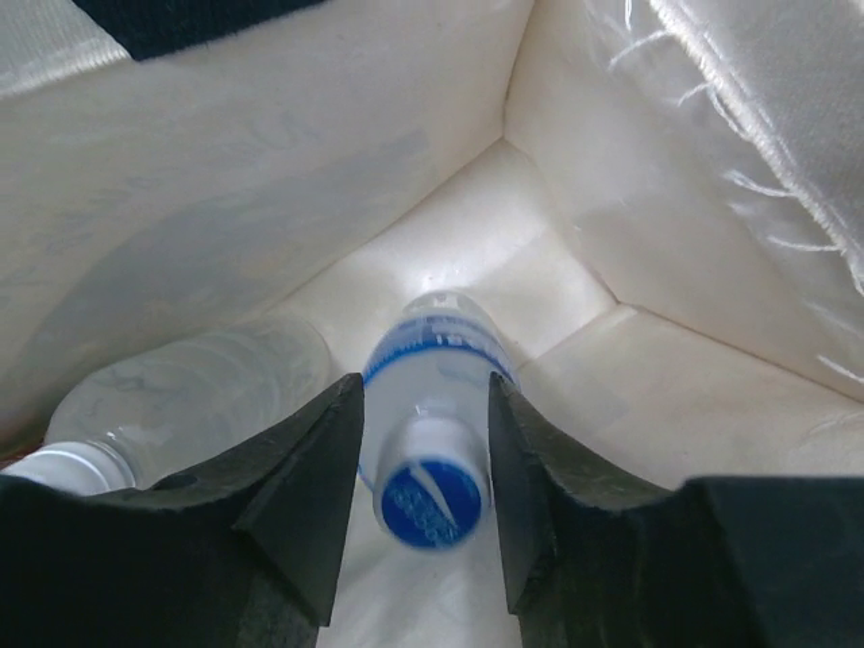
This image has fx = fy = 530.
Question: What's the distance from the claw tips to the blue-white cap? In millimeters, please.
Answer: 29 mm

